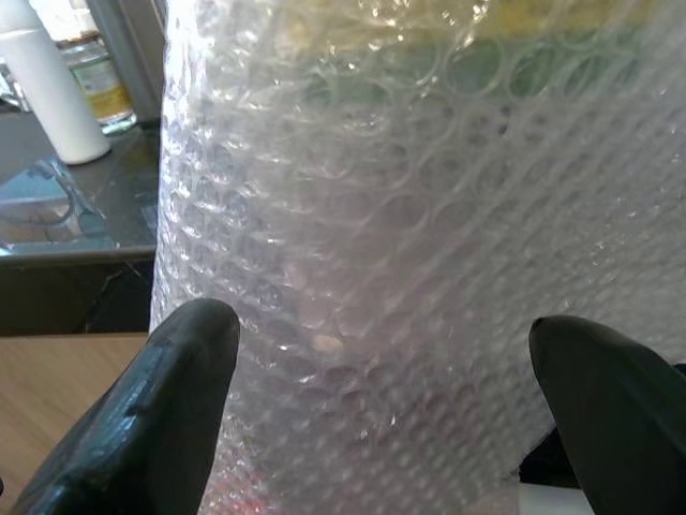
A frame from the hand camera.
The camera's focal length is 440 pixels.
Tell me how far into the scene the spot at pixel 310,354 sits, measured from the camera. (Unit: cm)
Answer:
11.4 centimetres.
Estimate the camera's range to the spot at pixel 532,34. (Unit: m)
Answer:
0.076 metres.
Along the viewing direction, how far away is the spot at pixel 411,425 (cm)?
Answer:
13.7 centimetres.
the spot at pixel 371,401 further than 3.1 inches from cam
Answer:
Yes.
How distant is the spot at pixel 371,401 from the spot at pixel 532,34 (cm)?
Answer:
9.9 centimetres.
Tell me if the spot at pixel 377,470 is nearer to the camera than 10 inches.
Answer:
Yes.
